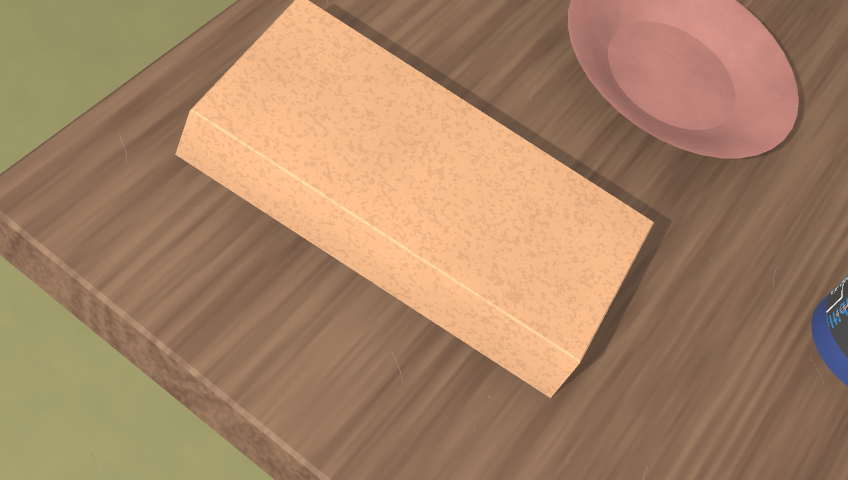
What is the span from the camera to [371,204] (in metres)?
0.676

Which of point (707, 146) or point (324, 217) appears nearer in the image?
point (324, 217)

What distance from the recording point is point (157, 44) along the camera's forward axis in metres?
1.876

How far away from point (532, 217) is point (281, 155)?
128 mm

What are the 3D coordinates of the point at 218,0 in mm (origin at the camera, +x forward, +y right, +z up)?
(1959, -282, 328)

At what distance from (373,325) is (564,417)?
0.102 meters

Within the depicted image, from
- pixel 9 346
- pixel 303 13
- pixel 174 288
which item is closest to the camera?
pixel 174 288

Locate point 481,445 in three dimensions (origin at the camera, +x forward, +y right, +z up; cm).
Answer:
(66.3, 2.7, -9.5)

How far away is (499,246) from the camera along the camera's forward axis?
688 millimetres

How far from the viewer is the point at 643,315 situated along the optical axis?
74.3 cm

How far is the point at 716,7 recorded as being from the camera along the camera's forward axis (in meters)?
0.889

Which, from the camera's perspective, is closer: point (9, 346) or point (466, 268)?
point (466, 268)

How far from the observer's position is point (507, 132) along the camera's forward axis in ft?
2.410

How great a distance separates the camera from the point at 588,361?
2.340 ft

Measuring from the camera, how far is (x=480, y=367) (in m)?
0.688

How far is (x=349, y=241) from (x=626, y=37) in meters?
0.268

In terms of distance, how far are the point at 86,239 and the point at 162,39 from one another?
127.2 centimetres
